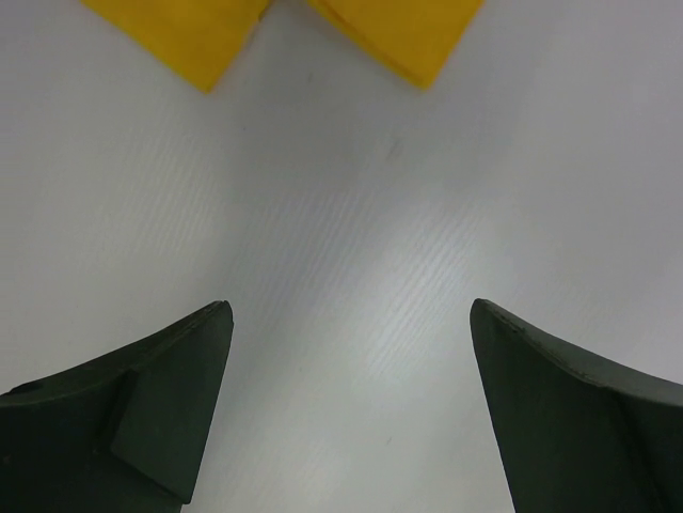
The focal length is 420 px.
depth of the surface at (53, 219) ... 21.8 cm
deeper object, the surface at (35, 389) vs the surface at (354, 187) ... the surface at (354, 187)
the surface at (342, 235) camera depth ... 23.2 cm
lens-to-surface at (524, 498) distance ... 10.3 cm
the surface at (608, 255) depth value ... 24.7 cm
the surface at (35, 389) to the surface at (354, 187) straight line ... 17.2 cm
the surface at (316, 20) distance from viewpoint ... 19.4 cm
